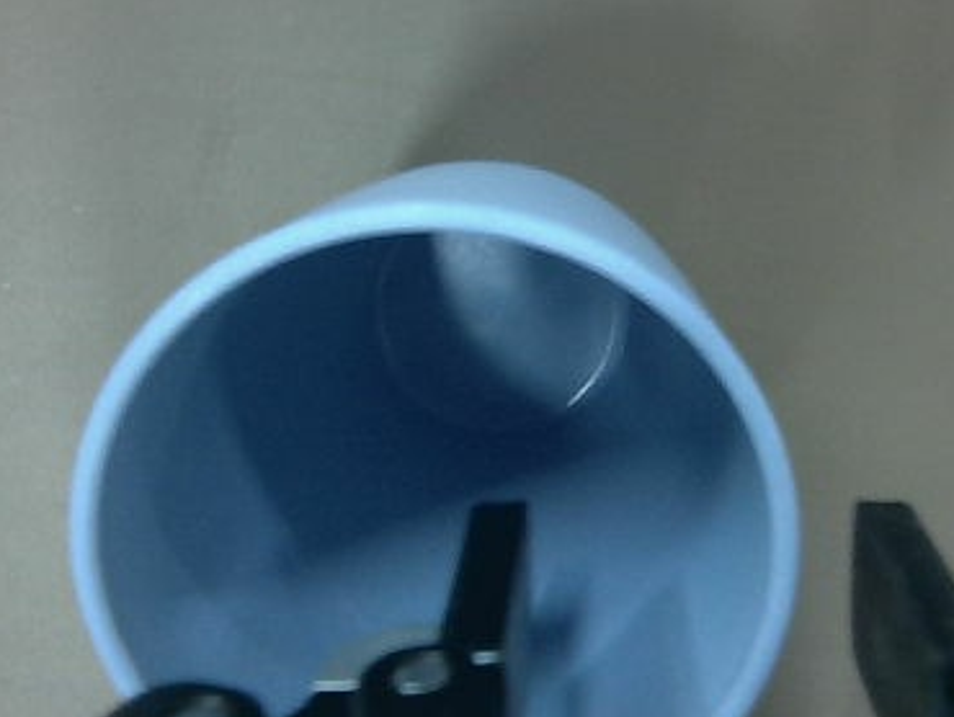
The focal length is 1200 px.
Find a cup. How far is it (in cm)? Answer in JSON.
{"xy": [460, 336], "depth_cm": 22.7}
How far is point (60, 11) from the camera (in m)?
0.222
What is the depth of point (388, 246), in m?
0.222
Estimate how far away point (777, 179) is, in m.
0.227
